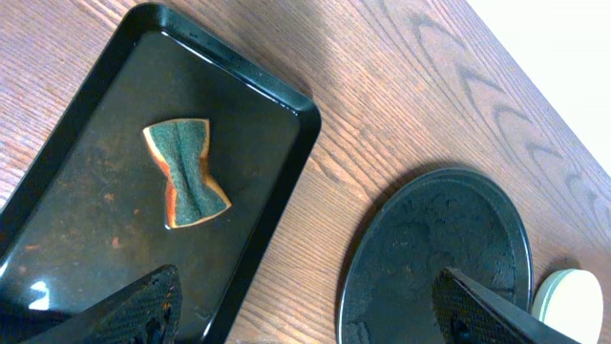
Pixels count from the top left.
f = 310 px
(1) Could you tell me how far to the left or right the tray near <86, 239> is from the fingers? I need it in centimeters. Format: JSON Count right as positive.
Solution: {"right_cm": -18.3}
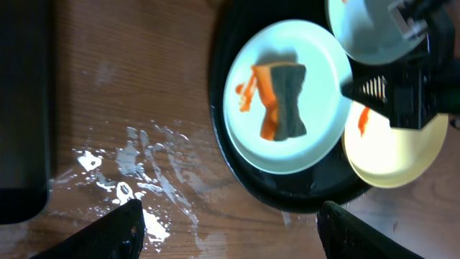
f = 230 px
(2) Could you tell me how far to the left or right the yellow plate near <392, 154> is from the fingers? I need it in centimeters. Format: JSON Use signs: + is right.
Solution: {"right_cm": 26.0}
